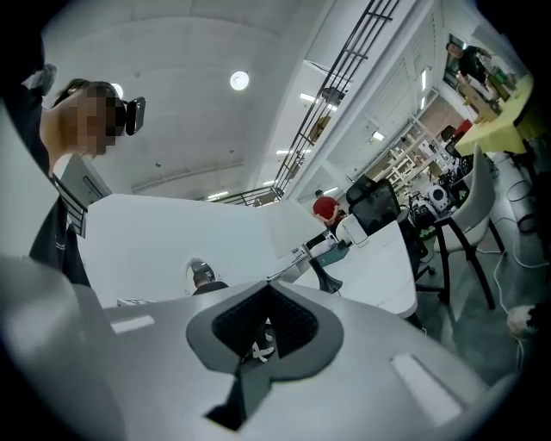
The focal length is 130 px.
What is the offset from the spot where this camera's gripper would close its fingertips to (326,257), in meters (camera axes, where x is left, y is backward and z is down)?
(-0.341, -0.642, 0.184)

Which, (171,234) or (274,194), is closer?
(171,234)

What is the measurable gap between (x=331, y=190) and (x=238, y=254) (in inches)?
193.79

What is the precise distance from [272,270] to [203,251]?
1327mm

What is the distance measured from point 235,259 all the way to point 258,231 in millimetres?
787

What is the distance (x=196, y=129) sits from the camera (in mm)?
3491

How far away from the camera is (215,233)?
235.8cm

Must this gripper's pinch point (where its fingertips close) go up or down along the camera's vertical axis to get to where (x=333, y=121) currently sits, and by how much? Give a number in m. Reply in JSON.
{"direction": "up", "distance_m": 2.281}

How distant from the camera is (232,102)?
10.739 feet

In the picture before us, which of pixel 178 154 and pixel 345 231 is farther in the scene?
pixel 178 154

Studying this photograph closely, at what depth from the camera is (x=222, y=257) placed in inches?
86.28

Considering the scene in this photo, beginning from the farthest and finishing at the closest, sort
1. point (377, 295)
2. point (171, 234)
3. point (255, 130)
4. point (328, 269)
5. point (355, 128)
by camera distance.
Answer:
point (255, 130)
point (355, 128)
point (171, 234)
point (328, 269)
point (377, 295)

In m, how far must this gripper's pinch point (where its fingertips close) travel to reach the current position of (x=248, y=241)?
2.54

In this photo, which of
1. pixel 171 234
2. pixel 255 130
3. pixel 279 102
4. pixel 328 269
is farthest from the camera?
pixel 255 130

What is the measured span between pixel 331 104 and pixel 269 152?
3213 millimetres

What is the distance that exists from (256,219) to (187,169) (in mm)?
4047

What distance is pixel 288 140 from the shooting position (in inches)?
198.31

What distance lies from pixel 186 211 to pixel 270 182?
4947 mm

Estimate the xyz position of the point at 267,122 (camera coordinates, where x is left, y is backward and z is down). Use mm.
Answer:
(184, -4242, -3586)

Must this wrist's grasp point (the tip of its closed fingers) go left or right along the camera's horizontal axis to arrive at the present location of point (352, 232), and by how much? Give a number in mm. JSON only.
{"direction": "right", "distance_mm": 456}

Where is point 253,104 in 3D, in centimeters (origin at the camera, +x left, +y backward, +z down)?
(63.5, -358.3, -387.3)

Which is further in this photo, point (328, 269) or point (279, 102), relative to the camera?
point (279, 102)

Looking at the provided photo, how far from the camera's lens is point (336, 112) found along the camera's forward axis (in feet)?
7.49

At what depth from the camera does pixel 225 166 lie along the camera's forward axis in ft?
17.90

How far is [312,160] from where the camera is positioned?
11.153 ft

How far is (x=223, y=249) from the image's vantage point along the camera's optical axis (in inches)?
89.71

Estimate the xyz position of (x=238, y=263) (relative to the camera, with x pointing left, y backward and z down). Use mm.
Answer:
(622, -2262, 813)
